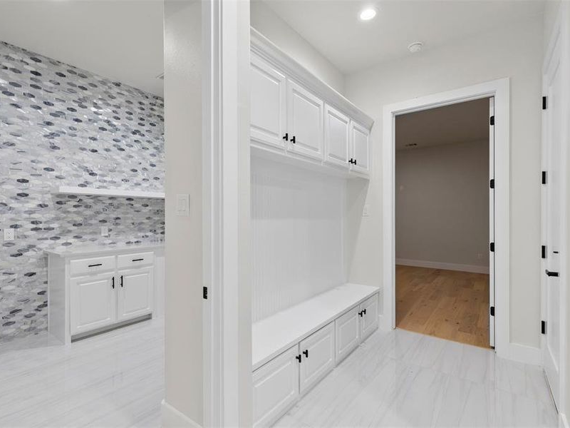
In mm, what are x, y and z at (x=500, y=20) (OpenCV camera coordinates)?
(1827, -1646, 2729)

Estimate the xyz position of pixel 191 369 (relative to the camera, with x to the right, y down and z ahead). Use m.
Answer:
(-0.48, 0.79, 1.58)

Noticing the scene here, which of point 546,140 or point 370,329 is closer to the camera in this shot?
point 546,140

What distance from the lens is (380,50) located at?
3144 mm

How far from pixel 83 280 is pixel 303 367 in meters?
2.32

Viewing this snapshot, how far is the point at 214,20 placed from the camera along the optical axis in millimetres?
1421

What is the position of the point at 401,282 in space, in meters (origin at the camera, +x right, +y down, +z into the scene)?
(2.07, 1.21, 5.64)

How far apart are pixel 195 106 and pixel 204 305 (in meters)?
0.98

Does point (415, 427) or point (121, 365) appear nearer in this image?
point (415, 427)

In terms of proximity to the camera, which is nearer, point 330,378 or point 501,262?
point 330,378

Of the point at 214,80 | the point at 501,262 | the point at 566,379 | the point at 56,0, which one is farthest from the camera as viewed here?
the point at 501,262

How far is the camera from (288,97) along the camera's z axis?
221 centimetres

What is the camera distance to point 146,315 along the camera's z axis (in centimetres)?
361

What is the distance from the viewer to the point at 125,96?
12.6 ft

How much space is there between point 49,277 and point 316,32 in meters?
3.56

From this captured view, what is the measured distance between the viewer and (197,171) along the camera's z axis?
1536 millimetres

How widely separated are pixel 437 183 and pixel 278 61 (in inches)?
245

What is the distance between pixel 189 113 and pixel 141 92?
3042mm

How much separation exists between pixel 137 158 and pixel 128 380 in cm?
271

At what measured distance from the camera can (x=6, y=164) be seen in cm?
285

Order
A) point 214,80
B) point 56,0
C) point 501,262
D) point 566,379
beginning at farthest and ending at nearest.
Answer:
point 501,262, point 56,0, point 566,379, point 214,80

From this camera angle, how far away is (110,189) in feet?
11.8

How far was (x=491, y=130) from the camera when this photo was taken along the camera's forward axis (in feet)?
9.42
